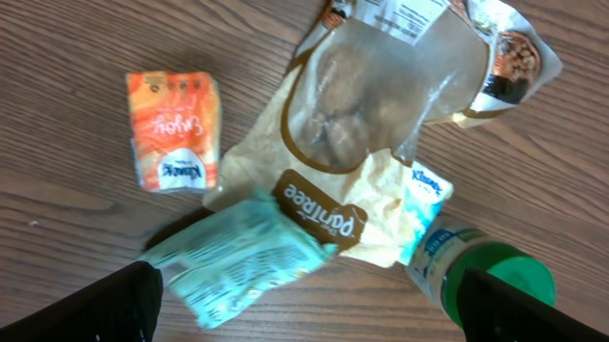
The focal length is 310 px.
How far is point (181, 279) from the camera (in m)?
0.206
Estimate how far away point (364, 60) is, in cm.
19.6
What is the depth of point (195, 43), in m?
0.210
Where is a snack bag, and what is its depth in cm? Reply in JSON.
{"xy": [174, 99], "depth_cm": 18.8}
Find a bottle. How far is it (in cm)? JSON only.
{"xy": [458, 248], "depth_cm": 21.4}
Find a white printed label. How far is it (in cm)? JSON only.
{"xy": [402, 18], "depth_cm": 17.4}
